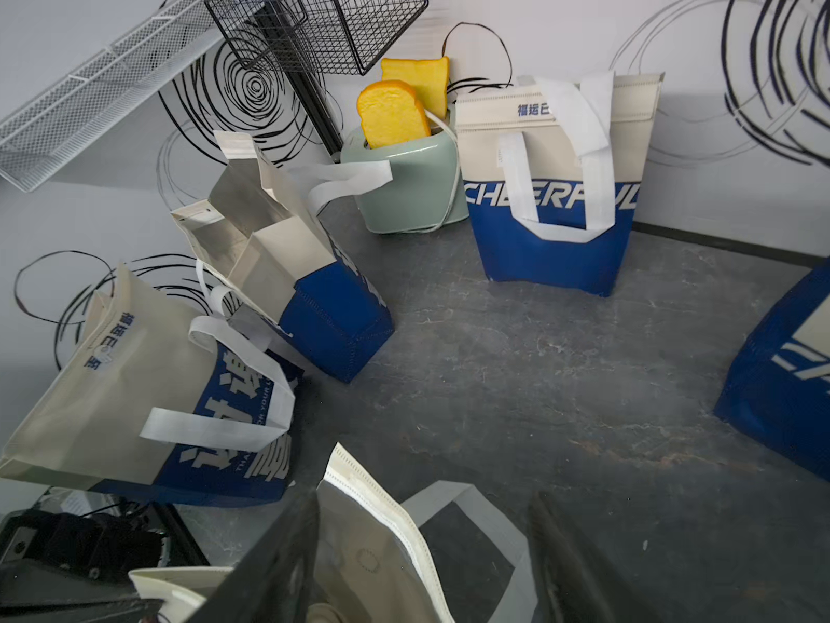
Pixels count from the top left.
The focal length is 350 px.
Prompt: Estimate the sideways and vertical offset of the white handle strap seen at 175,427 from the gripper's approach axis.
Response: It's 24.1 cm to the left and 15.6 cm down in the gripper's frame.

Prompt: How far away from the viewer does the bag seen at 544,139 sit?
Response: It's about 35.1 cm away.

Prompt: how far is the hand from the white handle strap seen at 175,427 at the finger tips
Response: Looks like 34.3 cm.

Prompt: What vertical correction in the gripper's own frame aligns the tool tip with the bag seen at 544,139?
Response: The TCP, moving up or down in the gripper's frame to center on the bag seen at 544,139, needs to go 7.5 cm up.

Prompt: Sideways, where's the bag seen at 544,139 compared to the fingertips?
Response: 12.0 cm to the right.

